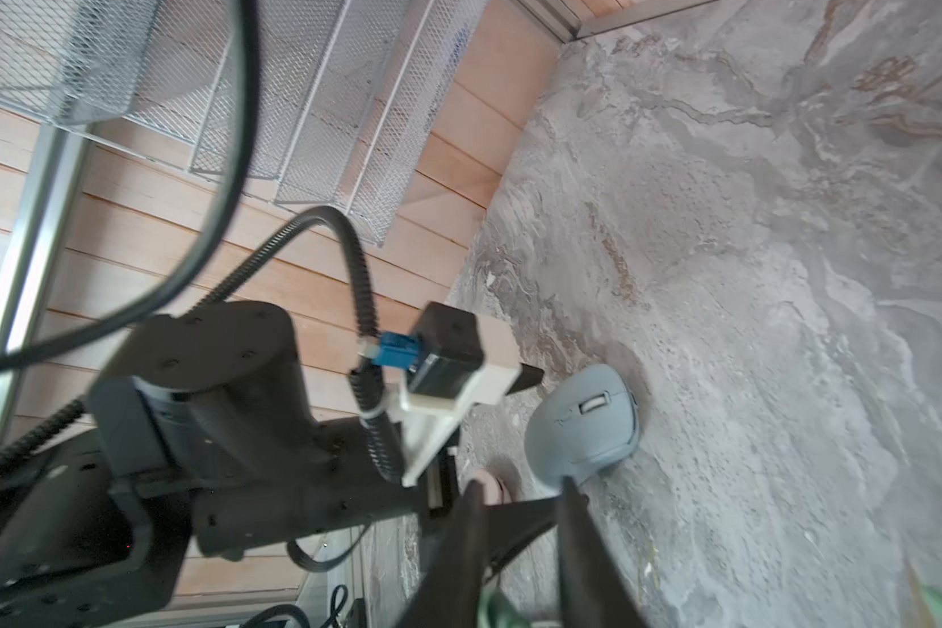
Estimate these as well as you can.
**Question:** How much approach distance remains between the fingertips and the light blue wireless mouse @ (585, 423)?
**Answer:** Roughly 5.4 in.

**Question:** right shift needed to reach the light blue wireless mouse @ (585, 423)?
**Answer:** Yep.

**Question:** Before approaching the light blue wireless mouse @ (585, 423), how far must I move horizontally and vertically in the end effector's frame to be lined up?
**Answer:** Right: 1.7 in, down: 4.6 in.

